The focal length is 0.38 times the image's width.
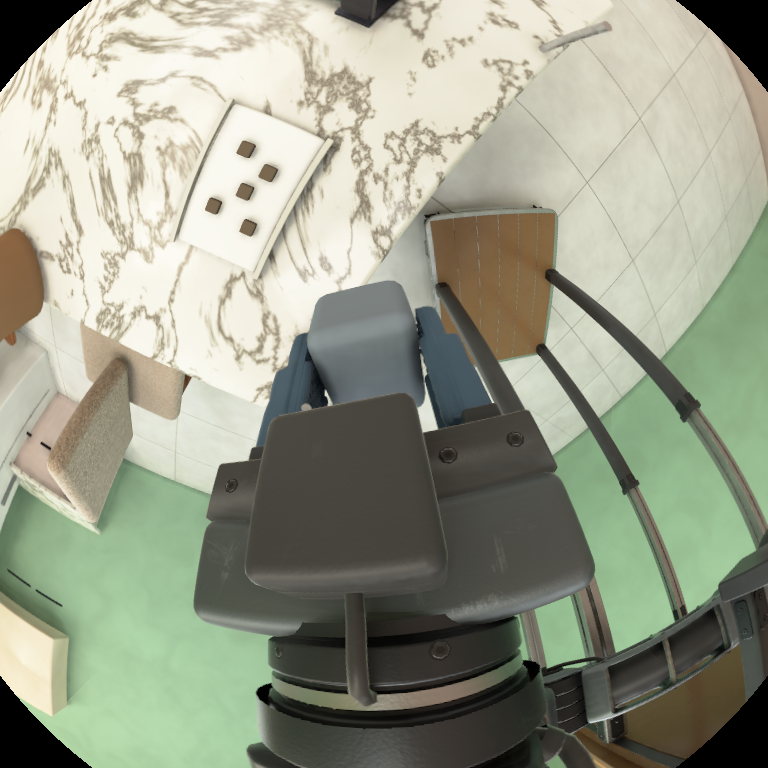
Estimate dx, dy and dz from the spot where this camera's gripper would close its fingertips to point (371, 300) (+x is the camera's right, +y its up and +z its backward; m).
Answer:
(0.003, 0.016, 0.024)

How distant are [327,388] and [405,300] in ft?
0.185

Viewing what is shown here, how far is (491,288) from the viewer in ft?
3.672

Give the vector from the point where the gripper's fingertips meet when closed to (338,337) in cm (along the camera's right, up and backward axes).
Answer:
(-1.0, -0.4, 3.6)

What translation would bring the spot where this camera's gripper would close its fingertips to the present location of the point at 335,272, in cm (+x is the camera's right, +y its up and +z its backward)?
(-7.1, 15.9, -29.2)

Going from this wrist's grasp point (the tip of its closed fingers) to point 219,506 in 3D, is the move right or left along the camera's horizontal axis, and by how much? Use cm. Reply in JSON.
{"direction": "left", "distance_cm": 3.8}

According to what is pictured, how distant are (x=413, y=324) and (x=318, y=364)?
0.150 feet

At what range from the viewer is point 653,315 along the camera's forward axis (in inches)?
54.96

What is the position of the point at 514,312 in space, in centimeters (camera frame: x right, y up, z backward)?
(59.3, 32.5, -120.3)

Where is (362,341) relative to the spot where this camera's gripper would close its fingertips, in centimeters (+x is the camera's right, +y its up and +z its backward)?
(0.0, -0.6, 3.5)

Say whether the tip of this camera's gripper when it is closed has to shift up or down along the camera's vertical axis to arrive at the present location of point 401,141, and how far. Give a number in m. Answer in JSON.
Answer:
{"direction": "up", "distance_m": 0.323}

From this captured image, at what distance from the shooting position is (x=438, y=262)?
103.5 cm

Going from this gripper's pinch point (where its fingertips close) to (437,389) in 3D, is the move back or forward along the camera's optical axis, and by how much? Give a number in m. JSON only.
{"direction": "back", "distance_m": 0.055}

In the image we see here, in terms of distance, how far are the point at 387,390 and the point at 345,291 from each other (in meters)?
0.056

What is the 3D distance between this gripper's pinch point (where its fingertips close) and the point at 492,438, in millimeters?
101

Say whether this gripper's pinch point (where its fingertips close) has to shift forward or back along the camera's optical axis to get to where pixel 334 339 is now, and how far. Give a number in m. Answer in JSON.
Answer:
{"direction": "back", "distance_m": 0.036}

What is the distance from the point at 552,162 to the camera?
845 mm

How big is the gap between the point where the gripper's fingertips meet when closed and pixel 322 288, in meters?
0.351

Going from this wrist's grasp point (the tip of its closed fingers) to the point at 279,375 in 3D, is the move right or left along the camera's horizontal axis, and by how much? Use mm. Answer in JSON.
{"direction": "left", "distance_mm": 38}

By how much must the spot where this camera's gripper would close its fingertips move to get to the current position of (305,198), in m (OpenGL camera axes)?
(-0.108, 0.253, -0.205)
